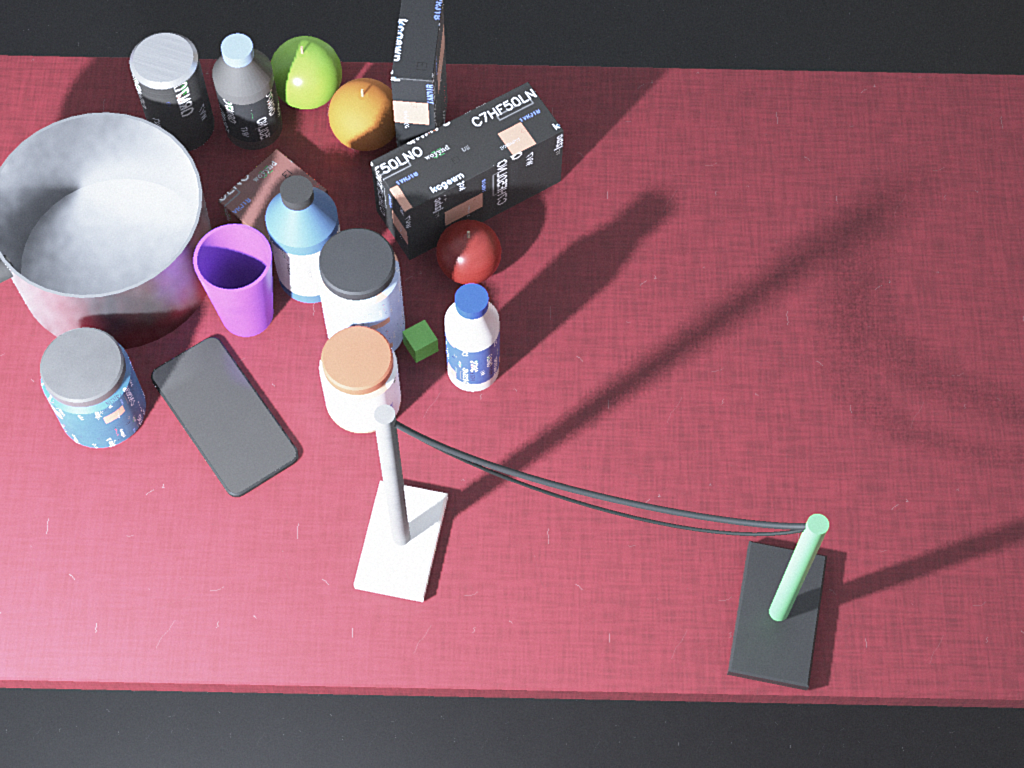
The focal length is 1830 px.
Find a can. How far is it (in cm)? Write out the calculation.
Location: (173, 87)
Edges: (141, 101), (204, 83)
Apparent span = √((204 - 141)² + (101 - 83)²) = 66 px
True span ≈ 6.3 cm
Depth = focal length · true span / apparent span = 1830 · 6.3 / 66 = 174.7 cm
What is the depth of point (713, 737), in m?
2.498
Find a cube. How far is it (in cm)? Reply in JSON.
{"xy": [420, 341], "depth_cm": 174.8}
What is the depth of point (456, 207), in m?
1.775
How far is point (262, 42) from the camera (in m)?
2.979
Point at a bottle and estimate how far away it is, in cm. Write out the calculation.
Location: (247, 94)
Edges: (218, 97), (275, 85)
Apparent span = √((275 - 218)² + (97 - 85)²) = 58 px
True span ≈ 5.7 cm
Depth = focal length · true span / apparent span = 1830 · 5.7 / 58 = 179.8 cm
